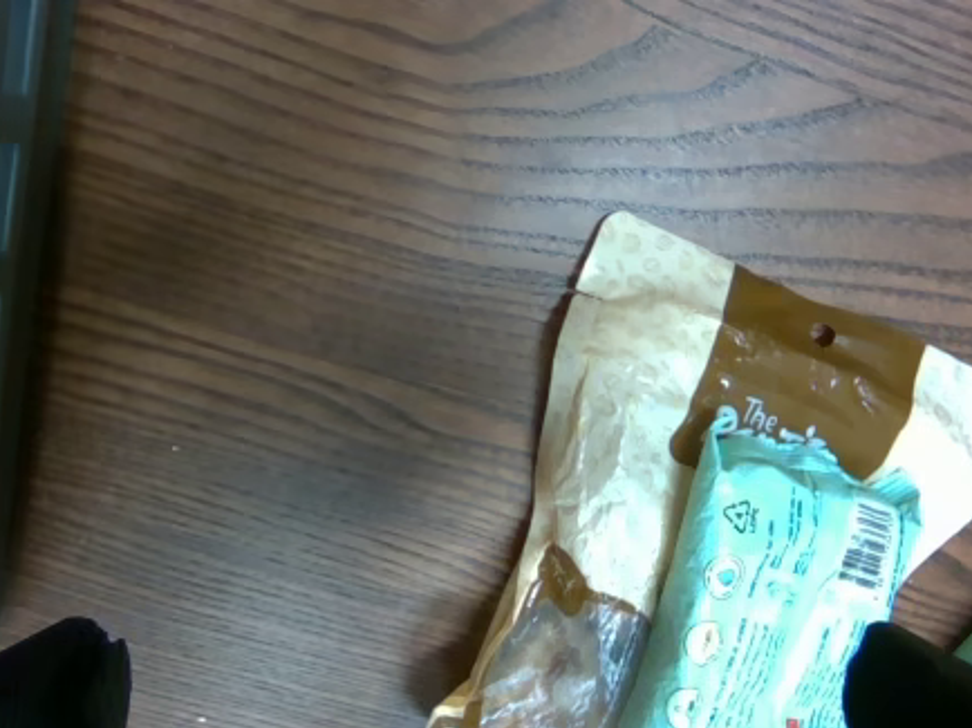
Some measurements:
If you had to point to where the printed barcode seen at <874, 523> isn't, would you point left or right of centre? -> left
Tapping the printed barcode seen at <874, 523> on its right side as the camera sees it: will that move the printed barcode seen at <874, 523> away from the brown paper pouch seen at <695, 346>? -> no
